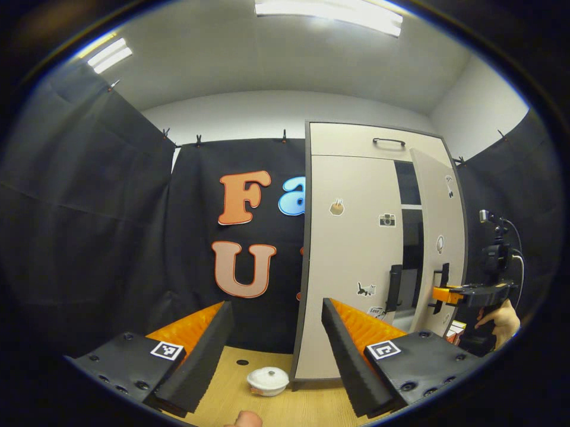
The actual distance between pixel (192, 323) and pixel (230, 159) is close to 108 cm.
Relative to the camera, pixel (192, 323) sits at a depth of 10 cm.
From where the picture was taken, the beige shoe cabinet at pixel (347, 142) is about 54 cm away.
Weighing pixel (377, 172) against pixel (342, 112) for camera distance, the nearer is pixel (377, 172).
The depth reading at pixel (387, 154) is 51 cm.
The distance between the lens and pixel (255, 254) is 91 cm.
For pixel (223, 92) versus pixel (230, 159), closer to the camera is pixel (230, 159).
